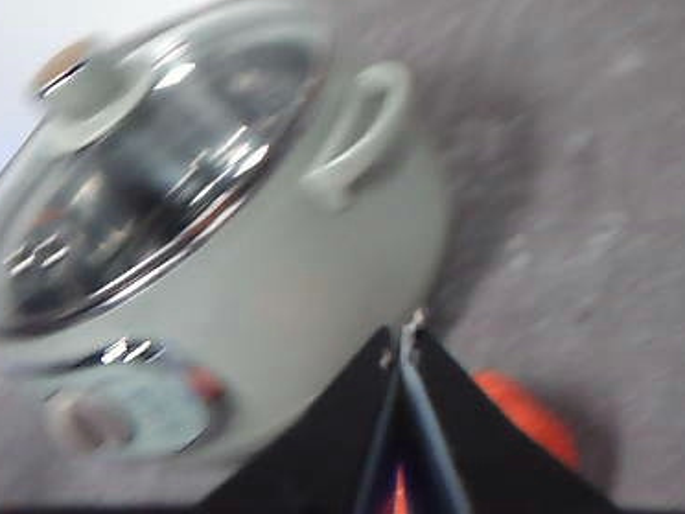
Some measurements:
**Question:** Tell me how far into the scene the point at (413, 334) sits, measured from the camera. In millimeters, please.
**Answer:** 139 mm.

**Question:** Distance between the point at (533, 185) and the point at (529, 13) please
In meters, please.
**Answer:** 0.179 m.

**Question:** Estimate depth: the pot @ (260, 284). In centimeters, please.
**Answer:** 35.9 cm.

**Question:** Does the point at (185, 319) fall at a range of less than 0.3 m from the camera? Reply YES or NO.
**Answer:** NO.

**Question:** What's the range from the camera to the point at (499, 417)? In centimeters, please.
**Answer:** 10.0 cm.

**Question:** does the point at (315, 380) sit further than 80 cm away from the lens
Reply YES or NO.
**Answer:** NO.

